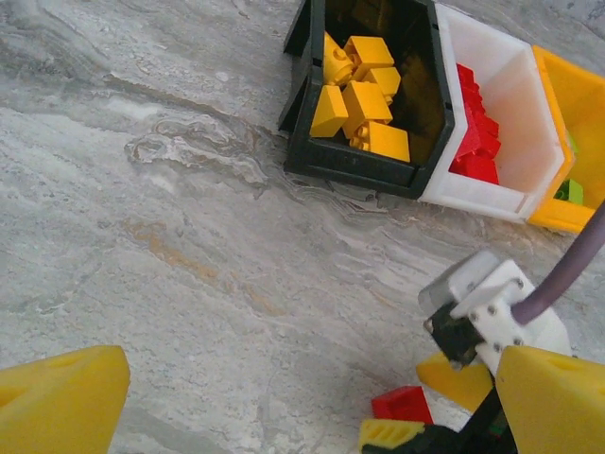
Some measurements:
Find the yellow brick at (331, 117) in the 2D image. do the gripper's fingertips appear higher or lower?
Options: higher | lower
lower
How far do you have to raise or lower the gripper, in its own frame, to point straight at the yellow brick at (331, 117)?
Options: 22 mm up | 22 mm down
22 mm up
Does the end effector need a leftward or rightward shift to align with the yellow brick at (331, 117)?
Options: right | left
right
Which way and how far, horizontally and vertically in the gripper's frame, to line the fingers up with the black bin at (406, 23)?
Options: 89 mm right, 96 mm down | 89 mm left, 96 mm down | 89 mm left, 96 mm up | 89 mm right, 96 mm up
89 mm right, 96 mm up
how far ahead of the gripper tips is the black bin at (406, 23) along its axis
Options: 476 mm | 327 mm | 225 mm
327 mm
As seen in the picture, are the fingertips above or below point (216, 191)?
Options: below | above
below
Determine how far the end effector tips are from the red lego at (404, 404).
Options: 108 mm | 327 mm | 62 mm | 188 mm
188 mm
